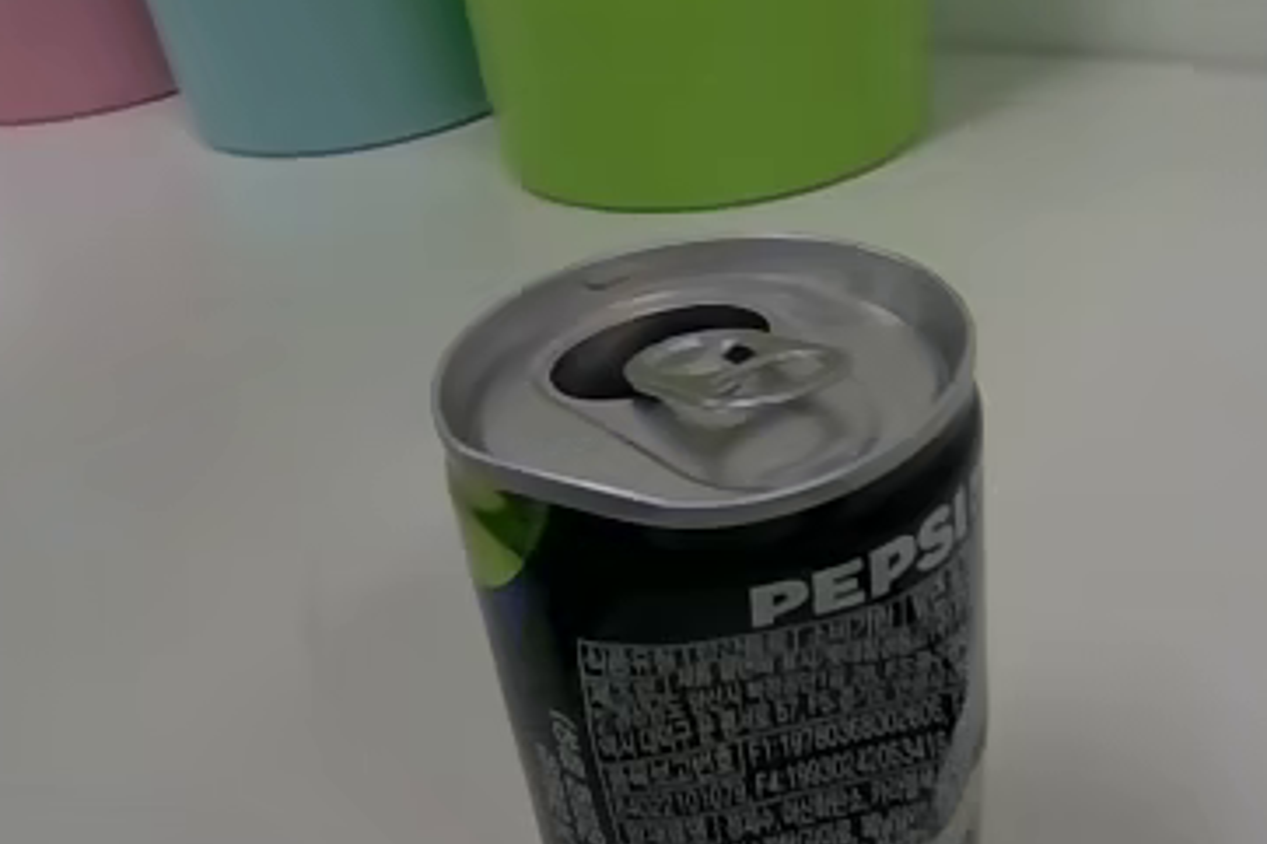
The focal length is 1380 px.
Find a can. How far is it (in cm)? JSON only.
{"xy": [729, 688], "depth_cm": 12.5}
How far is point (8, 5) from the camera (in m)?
0.564
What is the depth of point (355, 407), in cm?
35.0
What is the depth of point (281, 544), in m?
0.302
